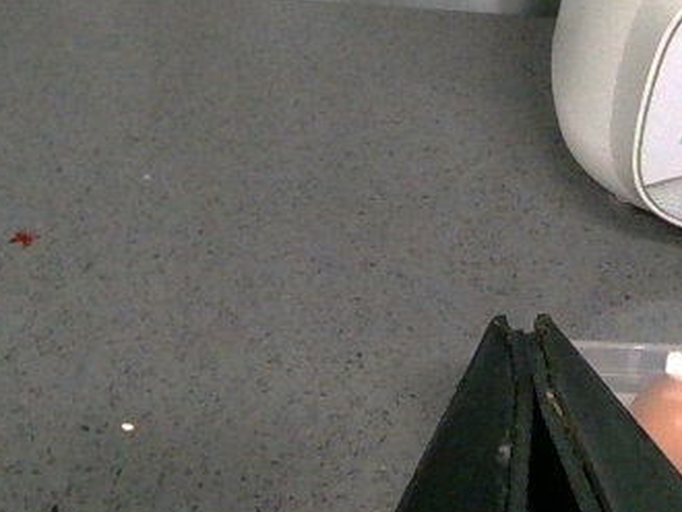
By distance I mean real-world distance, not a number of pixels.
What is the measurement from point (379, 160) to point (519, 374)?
1.281 ft

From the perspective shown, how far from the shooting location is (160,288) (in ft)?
1.283

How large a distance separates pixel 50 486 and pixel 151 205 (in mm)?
165

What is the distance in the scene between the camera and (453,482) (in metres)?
0.072

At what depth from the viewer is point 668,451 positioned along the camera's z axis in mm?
256

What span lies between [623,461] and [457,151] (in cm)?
41.2

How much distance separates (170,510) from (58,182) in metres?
0.217

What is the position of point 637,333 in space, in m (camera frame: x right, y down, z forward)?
(0.134, 0.035, 0.366)

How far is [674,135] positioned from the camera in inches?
13.86

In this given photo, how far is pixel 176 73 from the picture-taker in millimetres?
550

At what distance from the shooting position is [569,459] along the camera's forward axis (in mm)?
74

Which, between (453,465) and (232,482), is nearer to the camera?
(453,465)

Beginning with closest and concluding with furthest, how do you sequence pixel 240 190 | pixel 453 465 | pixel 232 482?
pixel 453 465
pixel 232 482
pixel 240 190

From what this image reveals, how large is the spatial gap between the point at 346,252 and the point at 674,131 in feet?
0.542

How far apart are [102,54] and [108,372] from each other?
0.962 feet

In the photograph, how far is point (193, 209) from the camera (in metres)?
0.436

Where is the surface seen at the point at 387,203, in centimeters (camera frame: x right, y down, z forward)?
(2.5, -2.8, 43.9)

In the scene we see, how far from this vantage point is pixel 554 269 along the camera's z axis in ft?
1.305

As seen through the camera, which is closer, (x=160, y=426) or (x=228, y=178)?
(x=160, y=426)

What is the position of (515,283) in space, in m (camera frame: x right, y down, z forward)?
(0.083, 0.013, 0.390)

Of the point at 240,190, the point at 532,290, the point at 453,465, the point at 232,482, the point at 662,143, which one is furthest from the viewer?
the point at 240,190

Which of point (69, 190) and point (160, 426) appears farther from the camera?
point (69, 190)

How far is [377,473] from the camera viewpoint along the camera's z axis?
31.3 centimetres
